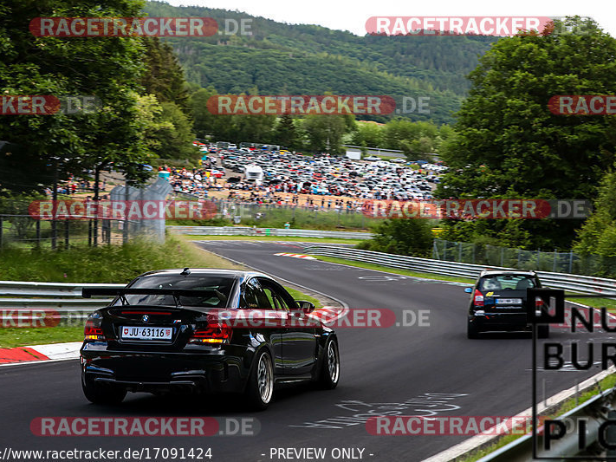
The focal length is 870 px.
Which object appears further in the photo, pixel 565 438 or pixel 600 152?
pixel 600 152

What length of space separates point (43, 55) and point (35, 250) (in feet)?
17.6

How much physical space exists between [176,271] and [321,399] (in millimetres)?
2296

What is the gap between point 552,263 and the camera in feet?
121

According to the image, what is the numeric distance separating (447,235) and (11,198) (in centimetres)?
3424

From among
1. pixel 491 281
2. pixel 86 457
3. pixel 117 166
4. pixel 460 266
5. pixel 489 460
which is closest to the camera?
pixel 489 460

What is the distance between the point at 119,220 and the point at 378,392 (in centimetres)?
1373

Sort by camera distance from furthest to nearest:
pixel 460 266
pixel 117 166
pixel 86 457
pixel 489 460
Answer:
pixel 460 266 → pixel 117 166 → pixel 86 457 → pixel 489 460

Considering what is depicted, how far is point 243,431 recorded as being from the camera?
7932mm

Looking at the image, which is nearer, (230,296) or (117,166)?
(230,296)

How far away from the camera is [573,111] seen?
4751cm

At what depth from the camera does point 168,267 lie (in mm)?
23462

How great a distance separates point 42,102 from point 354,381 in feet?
41.0

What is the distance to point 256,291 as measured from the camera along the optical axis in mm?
9780

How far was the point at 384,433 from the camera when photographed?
26.3 feet

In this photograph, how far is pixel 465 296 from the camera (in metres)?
31.4

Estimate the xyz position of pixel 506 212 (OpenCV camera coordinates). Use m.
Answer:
(10.91, -1.00, 47.95)

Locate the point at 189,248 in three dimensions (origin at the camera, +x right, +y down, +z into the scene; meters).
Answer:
(-3.82, 0.56, 28.17)

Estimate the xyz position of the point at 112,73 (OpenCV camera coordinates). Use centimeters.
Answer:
(-520, -419, 2329)

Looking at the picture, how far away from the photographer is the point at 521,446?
5077 mm

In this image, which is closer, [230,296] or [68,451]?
[68,451]

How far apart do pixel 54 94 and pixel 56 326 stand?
6.20 meters

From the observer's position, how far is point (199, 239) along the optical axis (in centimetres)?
7160
